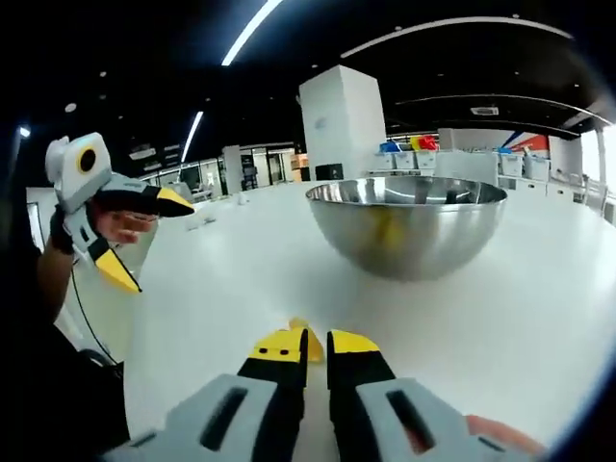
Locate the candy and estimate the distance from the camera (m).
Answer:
[315, 348], 0.115 m

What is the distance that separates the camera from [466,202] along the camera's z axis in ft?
0.564

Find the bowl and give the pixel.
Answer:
[409, 226]

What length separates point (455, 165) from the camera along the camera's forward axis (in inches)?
40.43

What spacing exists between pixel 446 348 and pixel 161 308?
279 mm

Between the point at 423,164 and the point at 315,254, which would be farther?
the point at 423,164

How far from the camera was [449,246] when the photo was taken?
0.109 meters

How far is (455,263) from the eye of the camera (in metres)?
0.120

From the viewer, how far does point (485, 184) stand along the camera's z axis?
0.521 ft

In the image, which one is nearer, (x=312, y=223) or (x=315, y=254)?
(x=315, y=254)

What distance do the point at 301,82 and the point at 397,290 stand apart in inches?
162.43

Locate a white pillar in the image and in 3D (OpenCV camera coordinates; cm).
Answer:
(341, 125), at (35.6, -159.4, 275.1)

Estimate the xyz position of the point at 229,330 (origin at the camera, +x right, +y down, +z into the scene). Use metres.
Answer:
(-0.075, 0.085, 0.147)

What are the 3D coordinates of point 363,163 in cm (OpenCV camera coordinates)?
(69.8, -104.1, 292.0)

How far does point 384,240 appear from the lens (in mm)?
121

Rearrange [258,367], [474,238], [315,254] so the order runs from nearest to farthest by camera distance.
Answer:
[258,367]
[474,238]
[315,254]

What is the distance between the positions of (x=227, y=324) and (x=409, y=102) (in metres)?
5.747

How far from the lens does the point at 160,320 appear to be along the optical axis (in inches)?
5.94

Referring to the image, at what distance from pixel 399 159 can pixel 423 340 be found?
103.04 inches

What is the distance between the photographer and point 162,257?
33.3cm
